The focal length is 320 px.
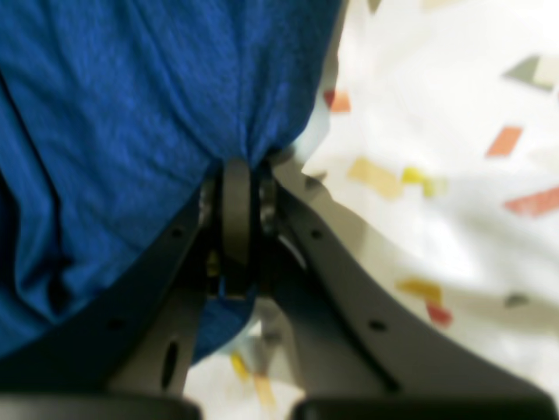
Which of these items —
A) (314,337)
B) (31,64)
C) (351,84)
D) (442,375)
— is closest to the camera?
(442,375)

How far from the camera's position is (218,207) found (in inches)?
3.78

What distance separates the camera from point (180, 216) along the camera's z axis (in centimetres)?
8.9

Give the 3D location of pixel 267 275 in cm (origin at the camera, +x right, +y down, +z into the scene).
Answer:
(-0.4, 2.0, 9.7)

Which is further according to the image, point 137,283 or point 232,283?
point 232,283

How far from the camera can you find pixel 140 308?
58 millimetres

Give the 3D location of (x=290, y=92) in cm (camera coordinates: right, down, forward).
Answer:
(0.3, -3.5, 9.7)

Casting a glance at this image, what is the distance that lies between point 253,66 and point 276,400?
12.5 centimetres

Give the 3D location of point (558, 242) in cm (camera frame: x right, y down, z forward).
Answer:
(7.2, 0.9, 9.1)

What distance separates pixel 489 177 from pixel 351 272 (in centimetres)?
5.0

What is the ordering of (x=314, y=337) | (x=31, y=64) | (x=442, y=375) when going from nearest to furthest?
(x=442, y=375), (x=314, y=337), (x=31, y=64)

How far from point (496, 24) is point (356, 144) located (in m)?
0.043

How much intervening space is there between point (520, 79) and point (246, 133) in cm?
7.3

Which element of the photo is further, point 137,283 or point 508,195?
point 508,195

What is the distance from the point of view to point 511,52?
0.277 feet

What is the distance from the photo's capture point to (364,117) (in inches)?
3.84

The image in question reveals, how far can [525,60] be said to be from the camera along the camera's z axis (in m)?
0.084

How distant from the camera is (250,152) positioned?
0.105m

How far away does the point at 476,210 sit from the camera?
3.73 inches

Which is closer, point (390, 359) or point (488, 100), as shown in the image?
point (390, 359)

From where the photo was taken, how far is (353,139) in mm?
100

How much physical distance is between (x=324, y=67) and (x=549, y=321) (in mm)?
94

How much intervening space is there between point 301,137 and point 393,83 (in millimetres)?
29
